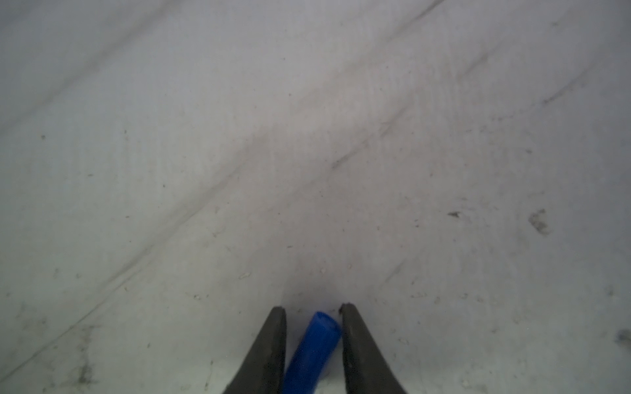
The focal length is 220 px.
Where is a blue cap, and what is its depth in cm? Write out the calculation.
Pixel: (314, 348)
Edge pixels: (296, 350), (326, 364)
Size in the image = sqrt((326 - 296)^2 + (364 - 350)^2) = 33 px
Real size: about 1.3 cm
Depth = focal length * real size / size in the image = 220 * 1.3 / 33 = 8.7 cm
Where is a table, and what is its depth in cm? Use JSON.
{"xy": [307, 136], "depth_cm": 10.6}
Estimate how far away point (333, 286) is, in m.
0.099
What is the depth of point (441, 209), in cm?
10.0
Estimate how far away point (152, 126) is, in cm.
10.8
